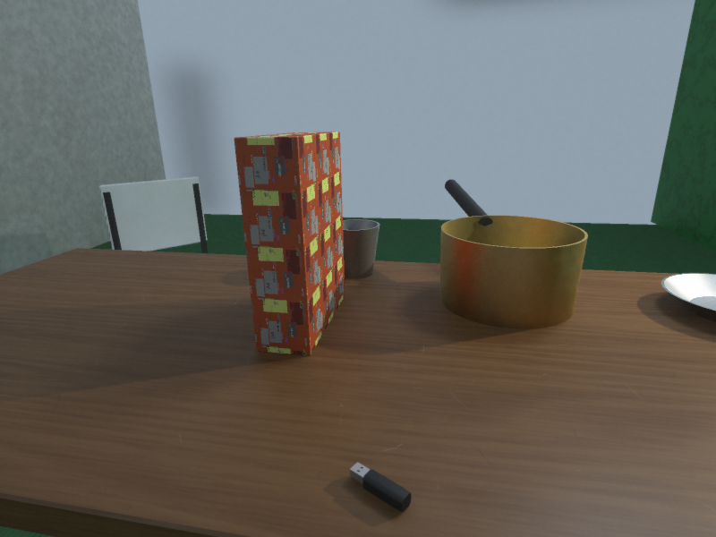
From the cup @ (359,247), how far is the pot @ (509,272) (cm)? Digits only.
23.2
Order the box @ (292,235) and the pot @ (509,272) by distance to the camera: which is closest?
box
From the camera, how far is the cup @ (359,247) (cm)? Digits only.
63.3
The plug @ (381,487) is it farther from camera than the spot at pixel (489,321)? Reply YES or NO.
NO
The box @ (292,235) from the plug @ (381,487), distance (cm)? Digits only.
22.6
